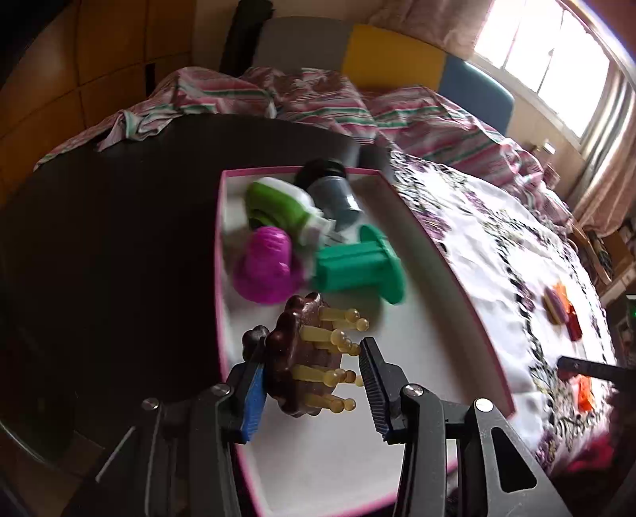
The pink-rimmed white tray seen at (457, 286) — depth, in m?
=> 0.188 meters.
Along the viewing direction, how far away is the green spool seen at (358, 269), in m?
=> 0.177 meters.
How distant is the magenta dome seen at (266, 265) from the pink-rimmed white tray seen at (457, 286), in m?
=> 0.160 meters.
